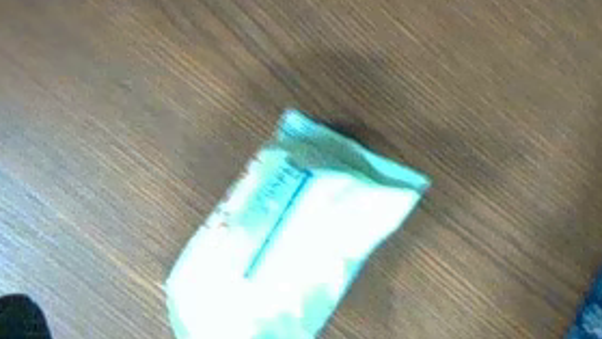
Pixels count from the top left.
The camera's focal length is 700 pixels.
camera range to the spot at <199, 163> (cm):
34.1
the spot at <14, 255> observed depth (cm):
35.8
the spot at <331, 57> depth from viewpoint (cm):
32.8
true distance the spot at <14, 255> to the spot at <331, 57> (cm):
17.1
measured depth of the spot at <104, 98> (cm):
34.7
distance from the spot at <542, 147> to the spot at <104, 98> (cm):
20.5
